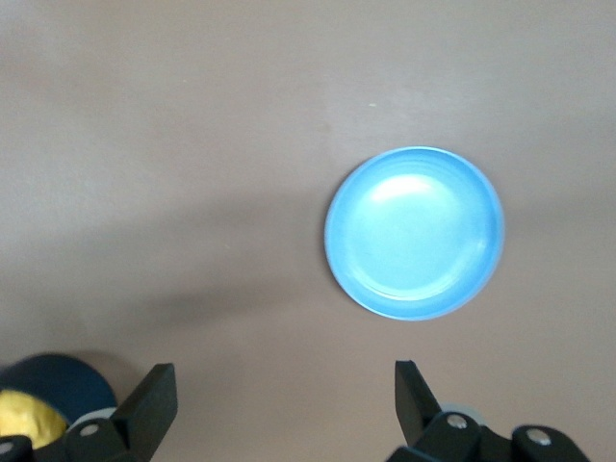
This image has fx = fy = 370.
How far is pixel (346, 306) from me, looking through this camera? I need it in centimeters. Digits only.
45.4

Let me know the depth of the pot at pixel (58, 380). I need it in centimeters. Digits only.
42.0

Depth to pixel (22, 204), please. I need it in centimeters. Digits only.
43.1

How far back from the lens is pixel (576, 68)? I need it in centimeters. Digits only.
41.0

Find the depth of pixel (303, 85). I need it in centimeters. Digits only.
41.1

